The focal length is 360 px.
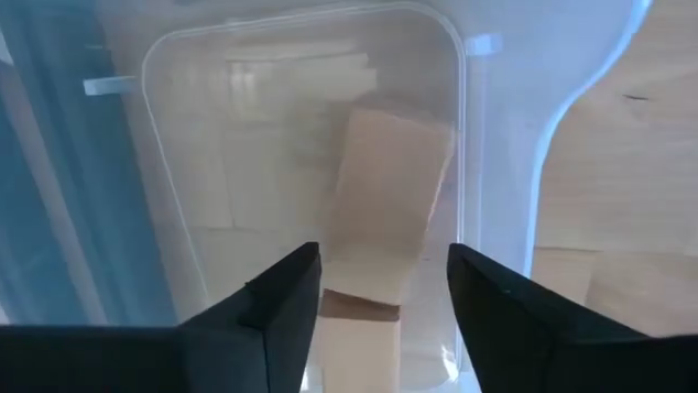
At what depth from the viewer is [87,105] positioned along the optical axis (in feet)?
0.501

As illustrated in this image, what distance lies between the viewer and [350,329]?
0.402 ft

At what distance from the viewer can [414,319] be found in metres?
0.167

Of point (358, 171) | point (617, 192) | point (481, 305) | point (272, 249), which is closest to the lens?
point (481, 305)

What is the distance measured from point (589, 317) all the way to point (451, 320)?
0.358 feet

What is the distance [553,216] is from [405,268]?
68 mm

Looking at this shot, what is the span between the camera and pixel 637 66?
118mm

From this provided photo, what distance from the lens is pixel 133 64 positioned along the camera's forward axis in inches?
5.63

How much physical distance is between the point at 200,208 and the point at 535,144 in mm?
143

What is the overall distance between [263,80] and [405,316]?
0.396ft

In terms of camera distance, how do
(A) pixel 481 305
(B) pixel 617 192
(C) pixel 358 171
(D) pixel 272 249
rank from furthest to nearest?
(D) pixel 272 249
(B) pixel 617 192
(C) pixel 358 171
(A) pixel 481 305

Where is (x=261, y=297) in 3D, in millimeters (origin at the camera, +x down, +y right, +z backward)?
(20, -17, -70)

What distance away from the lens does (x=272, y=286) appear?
75 millimetres

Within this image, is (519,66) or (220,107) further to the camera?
(220,107)

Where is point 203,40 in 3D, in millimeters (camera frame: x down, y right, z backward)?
(-59, -55, -136)

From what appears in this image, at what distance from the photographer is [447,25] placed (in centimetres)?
12.3

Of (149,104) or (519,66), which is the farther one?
(149,104)

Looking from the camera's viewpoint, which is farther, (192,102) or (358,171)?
(192,102)

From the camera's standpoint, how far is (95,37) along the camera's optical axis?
0.141 m

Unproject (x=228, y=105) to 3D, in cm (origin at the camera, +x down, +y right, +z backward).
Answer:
(-3.7, -4.8, -14.4)

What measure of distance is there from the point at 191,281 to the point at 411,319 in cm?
11.1

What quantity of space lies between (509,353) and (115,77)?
0.169 meters

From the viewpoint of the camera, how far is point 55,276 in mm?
189
